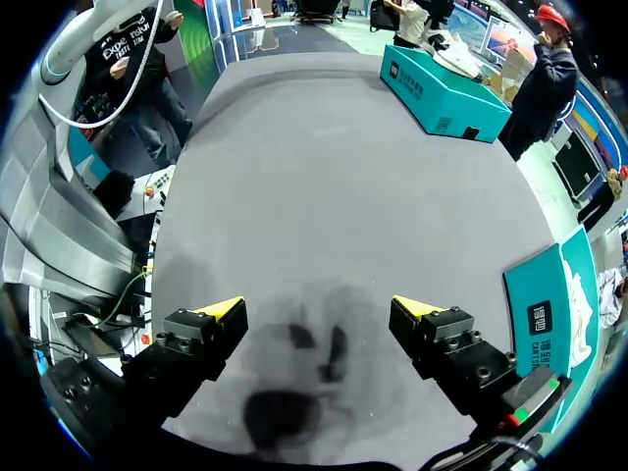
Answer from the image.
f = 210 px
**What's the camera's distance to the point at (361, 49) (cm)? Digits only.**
263.2

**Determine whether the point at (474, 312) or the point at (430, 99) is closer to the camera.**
point at (474, 312)

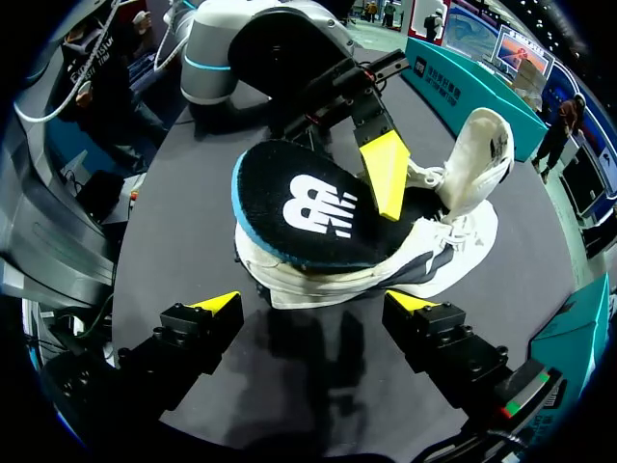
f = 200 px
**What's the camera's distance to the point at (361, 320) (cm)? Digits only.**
18.1

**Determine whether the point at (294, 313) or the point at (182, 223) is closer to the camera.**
point at (294, 313)

